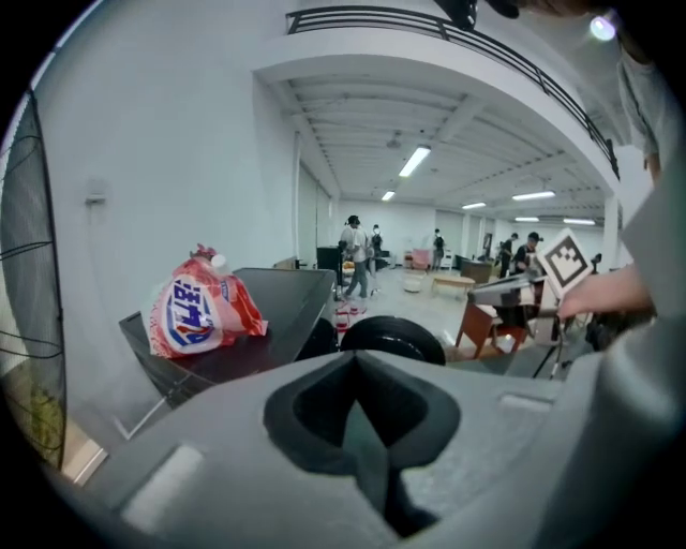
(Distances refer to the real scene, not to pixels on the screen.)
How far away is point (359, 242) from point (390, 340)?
2298mm

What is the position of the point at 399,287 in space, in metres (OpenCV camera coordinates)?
(1.237, 0.362, 3.734)

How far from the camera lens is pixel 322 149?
8.160ft

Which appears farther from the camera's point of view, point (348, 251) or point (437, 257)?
point (437, 257)

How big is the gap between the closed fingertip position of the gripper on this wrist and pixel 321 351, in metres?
0.287

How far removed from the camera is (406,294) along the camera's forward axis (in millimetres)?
3337

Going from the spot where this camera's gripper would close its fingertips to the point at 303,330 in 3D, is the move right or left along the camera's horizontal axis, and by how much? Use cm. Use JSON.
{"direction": "left", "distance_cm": 9.1}

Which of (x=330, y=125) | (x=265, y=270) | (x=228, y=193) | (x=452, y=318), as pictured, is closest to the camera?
(x=265, y=270)

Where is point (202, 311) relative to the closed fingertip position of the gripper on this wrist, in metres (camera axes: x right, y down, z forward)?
(-0.218, 0.003, 0.074)

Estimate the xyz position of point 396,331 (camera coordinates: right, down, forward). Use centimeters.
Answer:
(18.9, 23.0, 59.2)

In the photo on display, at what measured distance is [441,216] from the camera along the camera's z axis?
4.662 metres

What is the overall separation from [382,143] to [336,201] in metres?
2.790

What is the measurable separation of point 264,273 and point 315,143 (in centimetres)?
257.2

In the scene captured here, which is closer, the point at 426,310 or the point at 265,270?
the point at 265,270

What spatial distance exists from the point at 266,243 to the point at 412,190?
449.2cm

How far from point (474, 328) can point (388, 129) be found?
2.654 m

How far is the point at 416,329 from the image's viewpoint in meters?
0.576

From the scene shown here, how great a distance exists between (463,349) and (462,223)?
4.801m

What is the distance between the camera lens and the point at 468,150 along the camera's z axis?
6.007 ft

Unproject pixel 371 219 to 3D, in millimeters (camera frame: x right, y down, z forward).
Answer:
(762, -1699, 4944)

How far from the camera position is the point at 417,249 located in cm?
488.5

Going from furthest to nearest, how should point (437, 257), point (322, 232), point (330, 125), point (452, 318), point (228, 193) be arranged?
1. point (437, 257)
2. point (322, 232)
3. point (452, 318)
4. point (330, 125)
5. point (228, 193)

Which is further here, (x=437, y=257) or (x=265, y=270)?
(x=437, y=257)

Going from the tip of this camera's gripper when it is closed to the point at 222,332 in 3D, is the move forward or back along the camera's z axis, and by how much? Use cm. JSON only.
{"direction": "forward", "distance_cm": 11.0}

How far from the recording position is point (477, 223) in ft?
14.607

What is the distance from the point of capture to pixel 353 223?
2.765 m

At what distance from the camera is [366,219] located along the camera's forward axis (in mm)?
4964
